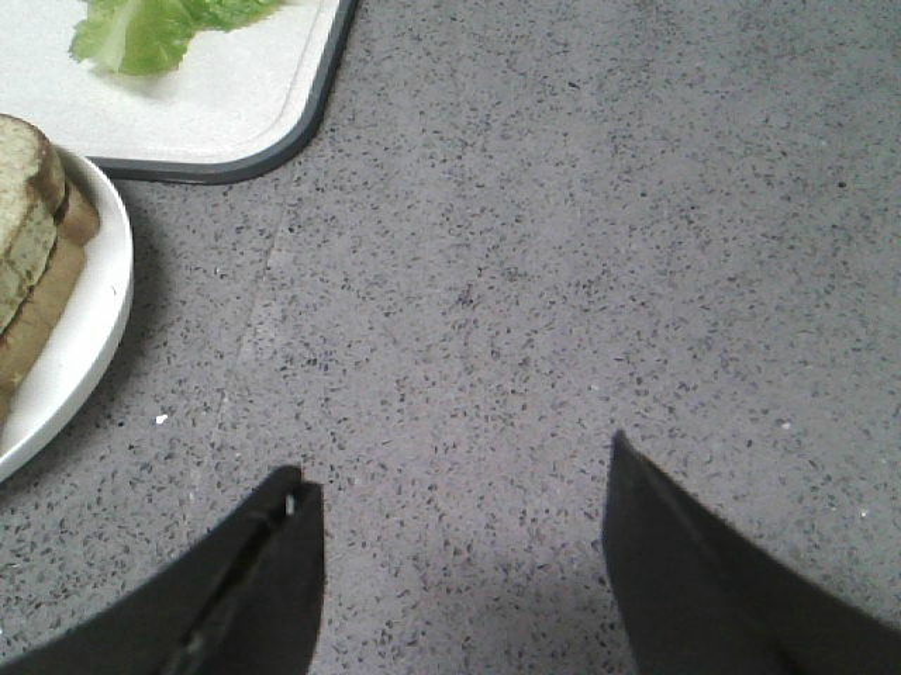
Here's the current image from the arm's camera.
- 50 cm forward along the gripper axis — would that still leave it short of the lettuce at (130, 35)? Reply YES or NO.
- NO
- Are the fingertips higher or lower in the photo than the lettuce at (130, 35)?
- The fingertips are lower in the photo.
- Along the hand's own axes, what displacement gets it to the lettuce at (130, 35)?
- Move 15.2 cm to the left, 8.1 cm up and 25.3 cm forward.
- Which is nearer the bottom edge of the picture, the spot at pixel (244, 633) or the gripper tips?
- The spot at pixel (244, 633) is closer to the bottom edge than the gripper tips.
